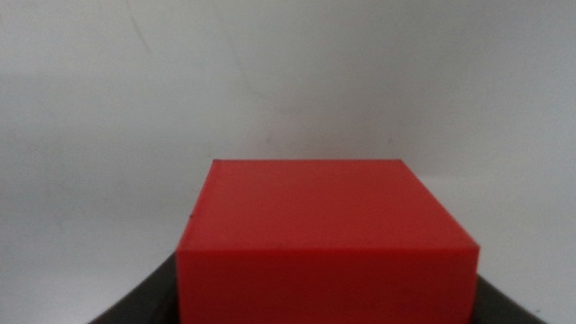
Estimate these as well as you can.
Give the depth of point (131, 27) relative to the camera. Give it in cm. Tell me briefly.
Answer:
About 14.8 centimeters from the camera.
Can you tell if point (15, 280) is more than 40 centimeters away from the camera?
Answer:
no
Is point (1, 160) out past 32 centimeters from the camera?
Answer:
no
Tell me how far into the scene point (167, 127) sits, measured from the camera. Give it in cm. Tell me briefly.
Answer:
Around 15.8 centimeters.
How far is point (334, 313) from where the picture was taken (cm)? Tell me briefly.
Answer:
Roughly 8.3 centimeters from the viewpoint.
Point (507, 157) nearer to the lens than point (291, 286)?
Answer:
no
